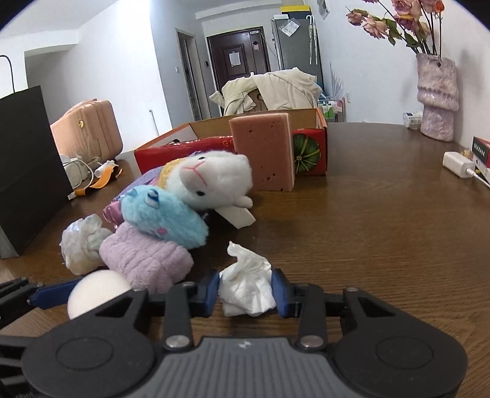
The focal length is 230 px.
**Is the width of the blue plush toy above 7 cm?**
No.

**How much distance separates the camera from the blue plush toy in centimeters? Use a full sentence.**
Looking through the camera, the blue plush toy is about 16.7 cm away.

